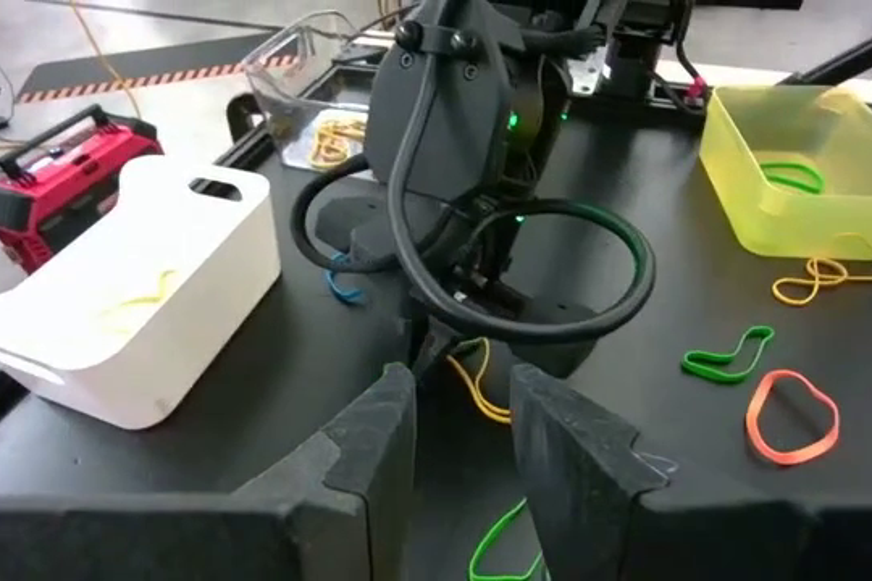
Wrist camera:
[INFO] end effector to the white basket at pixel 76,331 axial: 25 centimeters.
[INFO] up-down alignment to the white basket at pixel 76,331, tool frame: 10 centimeters down.
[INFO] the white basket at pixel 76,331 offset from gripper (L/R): 26 centimeters to the left.
